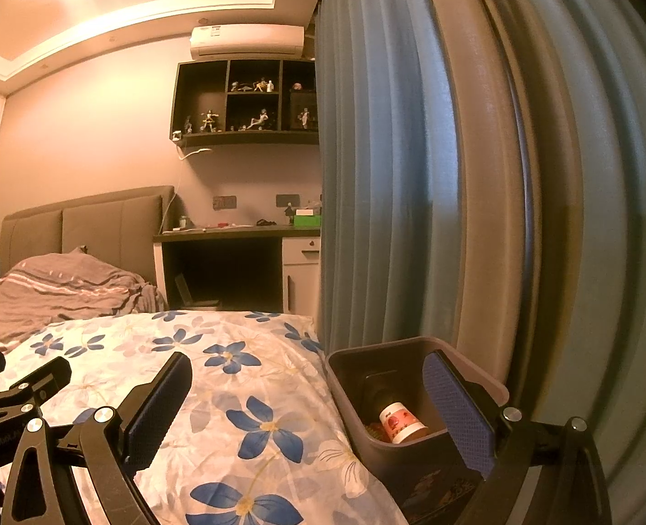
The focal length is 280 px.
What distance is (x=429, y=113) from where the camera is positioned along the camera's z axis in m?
0.633

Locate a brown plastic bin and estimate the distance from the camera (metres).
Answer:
[380, 362], 0.499 metres

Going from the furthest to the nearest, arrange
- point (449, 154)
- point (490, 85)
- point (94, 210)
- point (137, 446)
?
point (94, 210)
point (449, 154)
point (490, 85)
point (137, 446)

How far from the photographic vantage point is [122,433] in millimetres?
56

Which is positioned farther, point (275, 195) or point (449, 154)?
point (275, 195)

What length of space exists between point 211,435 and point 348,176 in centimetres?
103.4

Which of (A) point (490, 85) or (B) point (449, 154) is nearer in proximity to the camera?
(A) point (490, 85)

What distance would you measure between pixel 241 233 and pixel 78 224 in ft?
4.234

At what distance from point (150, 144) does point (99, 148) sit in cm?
46.8

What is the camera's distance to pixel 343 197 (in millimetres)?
1163

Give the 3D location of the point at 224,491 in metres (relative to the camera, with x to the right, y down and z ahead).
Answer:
(-0.094, 0.222, 0.195)

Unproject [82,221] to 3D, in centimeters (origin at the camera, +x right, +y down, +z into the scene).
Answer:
(-167.6, -31.9, 143.1)

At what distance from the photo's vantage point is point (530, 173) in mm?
354

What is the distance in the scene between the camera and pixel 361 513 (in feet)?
0.664

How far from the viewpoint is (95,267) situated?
131.6 cm

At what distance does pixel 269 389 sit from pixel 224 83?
2024 millimetres

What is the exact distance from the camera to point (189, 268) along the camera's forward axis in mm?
1682

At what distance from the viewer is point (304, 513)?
0.188 meters
